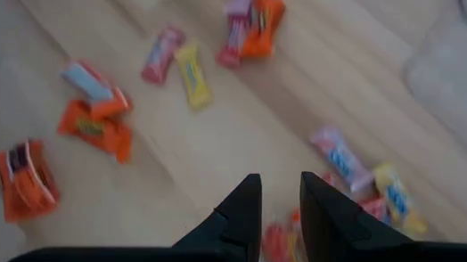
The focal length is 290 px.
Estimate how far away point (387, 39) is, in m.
0.28
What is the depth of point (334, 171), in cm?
25.8
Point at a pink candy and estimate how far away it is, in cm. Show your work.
Location: (170, 37)
Endpoints: (150, 81), (176, 27)
Apparent size = sqrt((176 - 150)^2 + (81 - 27)^2) = 60 px
Physical size: about 6.3 cm
Depth = focal length * physical size / apparent size = 290 * 6.3 / 60 = 30.4 cm
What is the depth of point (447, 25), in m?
0.28
